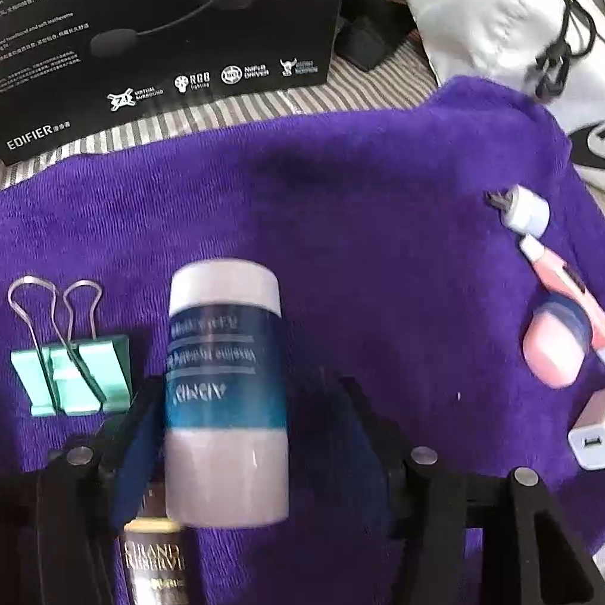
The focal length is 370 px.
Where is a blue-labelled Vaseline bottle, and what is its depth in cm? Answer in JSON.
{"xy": [224, 390], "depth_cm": 9.2}
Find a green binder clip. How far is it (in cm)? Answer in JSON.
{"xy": [72, 372], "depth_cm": 11.1}
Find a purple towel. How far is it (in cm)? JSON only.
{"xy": [317, 187], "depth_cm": 15.5}
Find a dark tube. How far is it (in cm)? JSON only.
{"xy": [155, 581], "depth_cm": 8.8}
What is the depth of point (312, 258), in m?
0.148
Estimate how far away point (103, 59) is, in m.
0.146
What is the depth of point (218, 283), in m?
0.104
